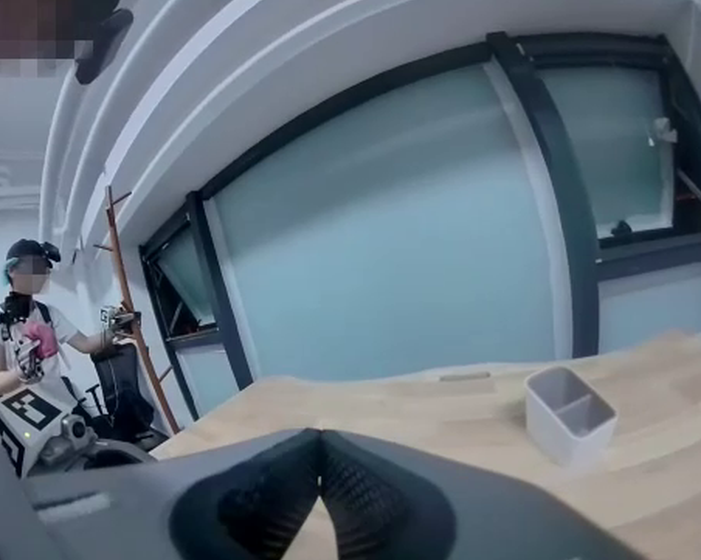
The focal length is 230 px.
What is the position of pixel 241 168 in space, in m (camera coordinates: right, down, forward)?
(-0.579, -0.630, 1.155)

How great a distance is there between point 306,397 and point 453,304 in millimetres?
669

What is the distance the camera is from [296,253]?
1144 mm

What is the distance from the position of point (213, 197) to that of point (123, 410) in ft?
5.572

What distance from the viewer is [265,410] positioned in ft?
1.797

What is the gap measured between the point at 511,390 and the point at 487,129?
907 mm

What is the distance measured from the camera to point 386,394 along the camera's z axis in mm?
525

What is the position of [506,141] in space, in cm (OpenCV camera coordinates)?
(59.7, -53.4, 77.1)

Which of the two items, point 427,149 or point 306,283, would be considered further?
point 306,283

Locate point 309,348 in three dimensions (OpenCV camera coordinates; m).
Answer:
(-0.216, 0.362, 1.185)

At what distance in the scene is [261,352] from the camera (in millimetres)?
1322

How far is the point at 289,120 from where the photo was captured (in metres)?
0.984

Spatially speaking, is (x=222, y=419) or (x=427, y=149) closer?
(x=222, y=419)

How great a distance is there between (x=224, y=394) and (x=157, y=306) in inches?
39.65

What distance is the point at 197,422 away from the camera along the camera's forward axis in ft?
1.673

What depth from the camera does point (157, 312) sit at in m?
1.636

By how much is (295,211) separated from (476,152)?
0.824 meters

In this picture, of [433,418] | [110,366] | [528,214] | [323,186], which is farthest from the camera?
[110,366]

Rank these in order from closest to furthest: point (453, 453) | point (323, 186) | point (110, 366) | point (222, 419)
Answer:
point (453, 453) < point (222, 419) < point (323, 186) < point (110, 366)

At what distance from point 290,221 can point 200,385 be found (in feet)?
5.377

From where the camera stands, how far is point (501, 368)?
515 mm

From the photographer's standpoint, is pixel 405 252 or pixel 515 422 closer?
pixel 515 422

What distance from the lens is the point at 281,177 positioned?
1126mm
